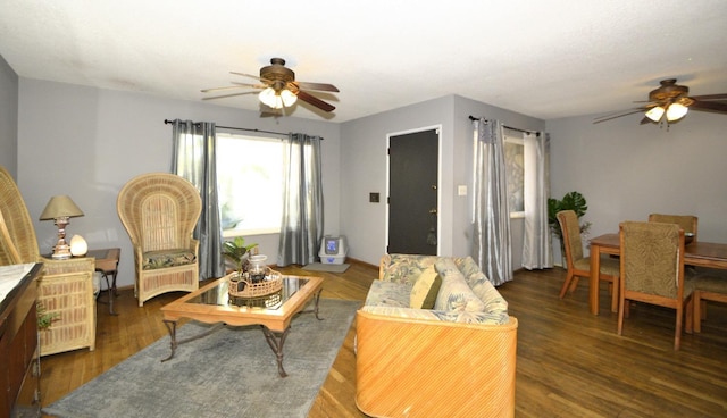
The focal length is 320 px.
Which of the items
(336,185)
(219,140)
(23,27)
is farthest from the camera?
(336,185)

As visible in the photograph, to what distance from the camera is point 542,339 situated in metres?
2.80

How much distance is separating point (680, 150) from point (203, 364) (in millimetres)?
6015

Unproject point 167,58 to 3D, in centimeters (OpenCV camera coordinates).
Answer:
(-178, -137, 293)

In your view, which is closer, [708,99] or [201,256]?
[708,99]

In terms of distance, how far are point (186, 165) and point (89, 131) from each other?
106 cm

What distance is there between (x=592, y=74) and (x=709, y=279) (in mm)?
2168

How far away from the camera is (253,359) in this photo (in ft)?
7.86

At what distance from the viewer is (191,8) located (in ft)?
6.89

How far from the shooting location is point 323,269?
5.05 metres

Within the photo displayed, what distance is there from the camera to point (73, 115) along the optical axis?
12.1ft

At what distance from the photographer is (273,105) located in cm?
290

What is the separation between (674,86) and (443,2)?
2.78m

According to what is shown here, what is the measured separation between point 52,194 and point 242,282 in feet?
9.64

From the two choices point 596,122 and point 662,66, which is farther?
point 596,122

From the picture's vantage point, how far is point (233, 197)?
4887 mm

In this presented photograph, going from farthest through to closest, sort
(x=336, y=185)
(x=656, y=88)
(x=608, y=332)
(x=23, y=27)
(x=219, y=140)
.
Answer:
(x=336, y=185)
(x=219, y=140)
(x=656, y=88)
(x=608, y=332)
(x=23, y=27)

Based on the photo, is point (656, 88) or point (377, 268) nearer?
point (656, 88)

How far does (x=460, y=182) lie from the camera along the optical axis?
411 cm

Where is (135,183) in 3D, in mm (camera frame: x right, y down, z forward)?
(-2661, -299, 3766)

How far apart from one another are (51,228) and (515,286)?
5639 millimetres

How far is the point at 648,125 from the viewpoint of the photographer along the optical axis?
179 inches

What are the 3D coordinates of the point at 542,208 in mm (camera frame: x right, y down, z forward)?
(2826, -9, 5090)
